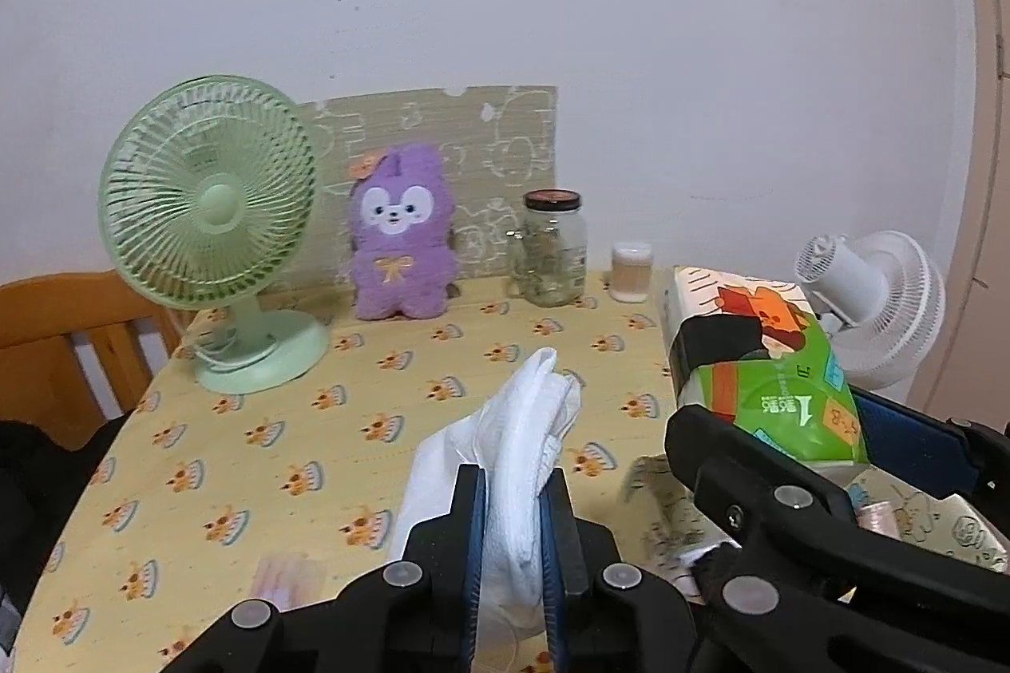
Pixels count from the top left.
**More than 27 cm wide: is that true of the purple plush toy? Yes or no?**
no

**Guess how far the purple plush toy is from the lens. Give it in cm. Just the number.**
56.6

**How far does the camera sit from the green desk fan? Give it in cm. Just the number.**
33.4

